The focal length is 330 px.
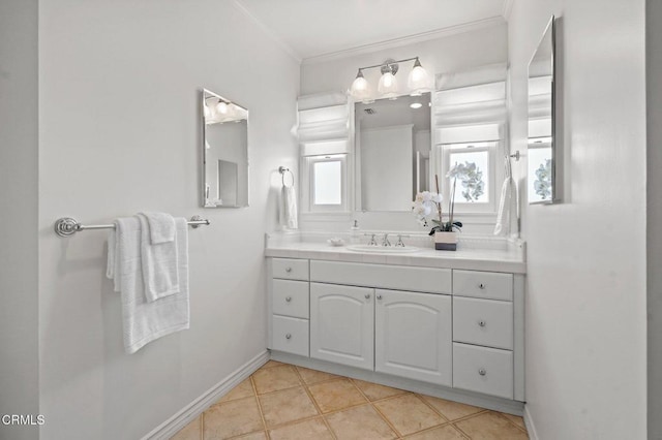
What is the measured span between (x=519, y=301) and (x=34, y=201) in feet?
7.29

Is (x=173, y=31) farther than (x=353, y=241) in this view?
No

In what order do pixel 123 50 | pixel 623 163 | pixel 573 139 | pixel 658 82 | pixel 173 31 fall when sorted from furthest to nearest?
pixel 173 31, pixel 123 50, pixel 573 139, pixel 623 163, pixel 658 82

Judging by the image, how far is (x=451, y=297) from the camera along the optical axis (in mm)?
1938

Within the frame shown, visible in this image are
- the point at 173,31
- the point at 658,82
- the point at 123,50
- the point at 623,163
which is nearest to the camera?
the point at 658,82

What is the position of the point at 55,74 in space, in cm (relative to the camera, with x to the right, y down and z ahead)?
(-99, -52, 118)

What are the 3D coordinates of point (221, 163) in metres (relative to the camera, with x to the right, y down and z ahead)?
(-0.67, -0.34, 2.01)

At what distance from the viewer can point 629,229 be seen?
68 centimetres

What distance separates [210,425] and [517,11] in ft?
9.61

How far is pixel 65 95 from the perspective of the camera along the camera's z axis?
1213 mm

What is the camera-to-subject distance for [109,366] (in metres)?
1.38

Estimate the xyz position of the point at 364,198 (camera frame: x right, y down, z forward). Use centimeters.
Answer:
(28, -18, 278)

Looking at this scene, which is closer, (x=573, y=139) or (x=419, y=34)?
(x=573, y=139)

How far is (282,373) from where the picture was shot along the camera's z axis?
7.64 ft

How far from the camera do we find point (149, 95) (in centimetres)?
156

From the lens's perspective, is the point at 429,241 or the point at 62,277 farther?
the point at 429,241

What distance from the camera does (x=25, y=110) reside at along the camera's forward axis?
3.75 feet

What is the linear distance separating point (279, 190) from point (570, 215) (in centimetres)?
203

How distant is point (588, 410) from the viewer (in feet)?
2.96

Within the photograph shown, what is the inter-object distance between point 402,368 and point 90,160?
1.97 m

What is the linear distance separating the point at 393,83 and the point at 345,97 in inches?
16.8

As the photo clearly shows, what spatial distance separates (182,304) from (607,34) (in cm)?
180

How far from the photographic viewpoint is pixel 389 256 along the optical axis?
2.07 m
